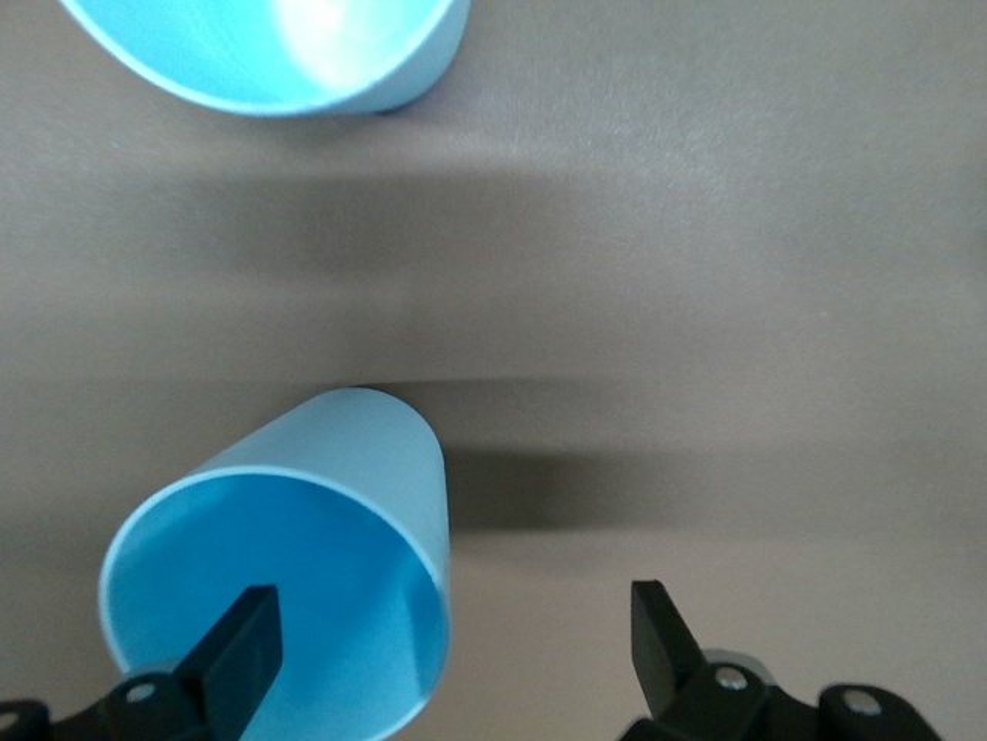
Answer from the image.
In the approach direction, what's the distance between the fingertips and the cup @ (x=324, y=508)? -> 5.4 cm
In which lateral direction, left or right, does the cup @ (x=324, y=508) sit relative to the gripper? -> Left
